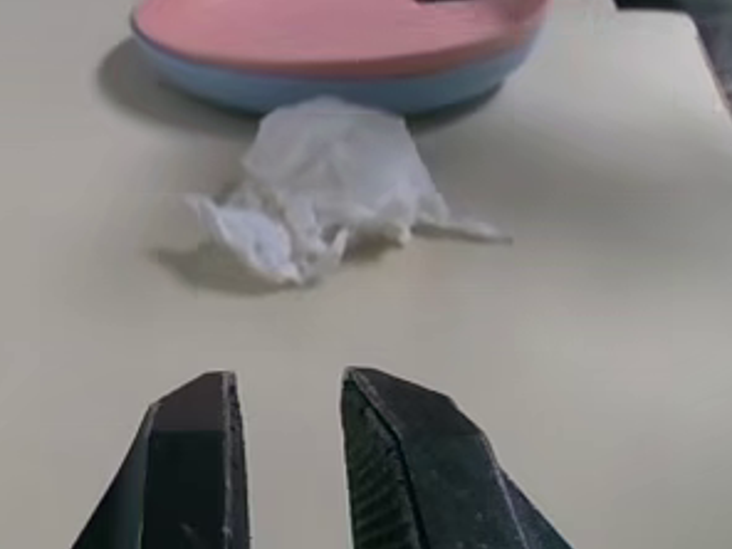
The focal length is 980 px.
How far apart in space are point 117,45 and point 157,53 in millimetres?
93

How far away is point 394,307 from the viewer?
0.303 metres

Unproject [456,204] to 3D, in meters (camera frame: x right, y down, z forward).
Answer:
(0.031, -0.025, 0.362)

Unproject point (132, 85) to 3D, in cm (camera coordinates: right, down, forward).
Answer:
(-10.8, -8.8, 44.4)

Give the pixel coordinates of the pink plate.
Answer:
(342, 6)

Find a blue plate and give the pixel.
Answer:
(273, 90)

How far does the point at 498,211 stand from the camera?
36.0 centimetres

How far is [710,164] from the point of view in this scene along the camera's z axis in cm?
40.1

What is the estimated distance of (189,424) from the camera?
80 mm

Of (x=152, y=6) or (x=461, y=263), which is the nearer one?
(x=461, y=263)

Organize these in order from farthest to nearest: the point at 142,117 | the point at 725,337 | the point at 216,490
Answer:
the point at 142,117, the point at 725,337, the point at 216,490

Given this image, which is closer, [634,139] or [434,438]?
[434,438]

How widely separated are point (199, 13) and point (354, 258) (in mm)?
230

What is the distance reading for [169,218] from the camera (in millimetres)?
342

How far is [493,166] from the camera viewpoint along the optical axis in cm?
39.0

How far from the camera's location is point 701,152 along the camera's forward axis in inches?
16.13

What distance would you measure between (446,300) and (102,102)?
20.2 centimetres

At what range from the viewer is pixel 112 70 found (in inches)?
18.08
